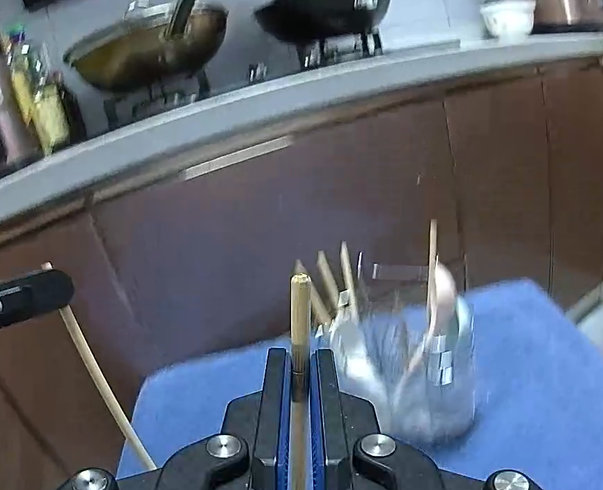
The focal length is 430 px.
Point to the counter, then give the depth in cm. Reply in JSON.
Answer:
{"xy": [358, 69], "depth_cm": 57.7}

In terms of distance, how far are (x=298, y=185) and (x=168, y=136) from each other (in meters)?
0.194

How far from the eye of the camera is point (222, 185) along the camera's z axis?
562 millimetres

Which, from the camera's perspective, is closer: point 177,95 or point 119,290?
point 119,290

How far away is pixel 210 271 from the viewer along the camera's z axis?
592mm

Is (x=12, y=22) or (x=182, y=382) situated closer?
(x=182, y=382)

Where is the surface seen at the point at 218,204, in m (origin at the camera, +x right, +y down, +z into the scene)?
(-0.110, -0.054, 0.568)

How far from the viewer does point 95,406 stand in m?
0.579

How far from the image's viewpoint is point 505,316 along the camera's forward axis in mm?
526

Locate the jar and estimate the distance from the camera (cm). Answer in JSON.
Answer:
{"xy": [422, 367], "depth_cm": 36.0}

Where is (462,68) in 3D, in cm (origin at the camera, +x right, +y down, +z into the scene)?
(27.1, -29.7, 64.5)

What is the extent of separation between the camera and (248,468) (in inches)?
2.93

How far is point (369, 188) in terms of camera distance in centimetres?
65.1

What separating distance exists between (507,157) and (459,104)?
167mm

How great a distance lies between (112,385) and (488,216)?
72.3 centimetres

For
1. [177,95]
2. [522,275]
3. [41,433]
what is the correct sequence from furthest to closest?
1. [522,275]
2. [177,95]
3. [41,433]

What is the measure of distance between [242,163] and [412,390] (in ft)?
1.177

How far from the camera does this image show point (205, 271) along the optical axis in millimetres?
589

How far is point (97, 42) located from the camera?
60.2cm
